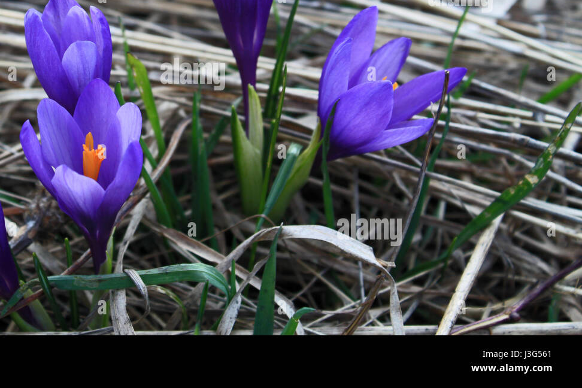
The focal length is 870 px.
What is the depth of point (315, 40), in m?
0.363
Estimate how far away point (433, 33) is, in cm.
36.1
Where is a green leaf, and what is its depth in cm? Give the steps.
Location: (127, 284)
Edges: (12, 296), (224, 276)
Apparent size = √((224 − 12)² + (296 − 276)²) = 213 px
True size ≈ 5.7 cm
Distance = focal length × true size / apparent size = 870 × 5.7 / 213 = 23.3 cm
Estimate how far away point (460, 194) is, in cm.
29.8
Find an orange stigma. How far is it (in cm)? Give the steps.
Location: (92, 157)
Edges: (91, 132), (93, 179)
Apparent size = √((93 − 91)² + (179 − 132)²) = 47 px
True size ≈ 1.2 cm
Distance = focal length × true size / apparent size = 870 × 1.2 / 47 = 22.2 cm
